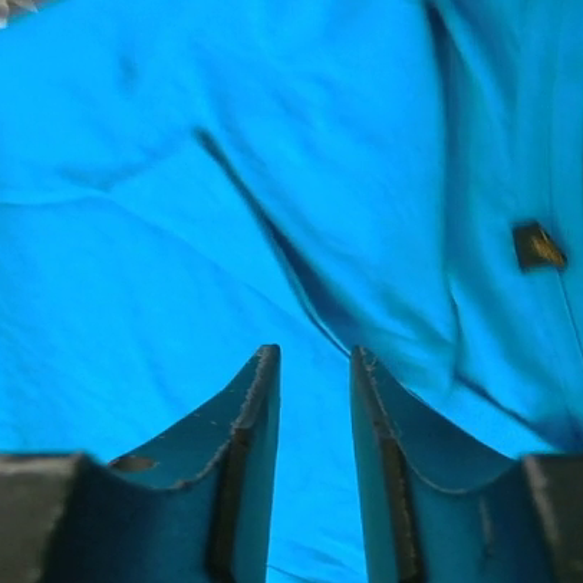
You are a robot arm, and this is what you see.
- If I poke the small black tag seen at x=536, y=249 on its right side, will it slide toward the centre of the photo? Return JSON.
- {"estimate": "yes"}
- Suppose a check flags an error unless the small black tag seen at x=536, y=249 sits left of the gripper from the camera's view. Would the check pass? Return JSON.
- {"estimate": "no"}
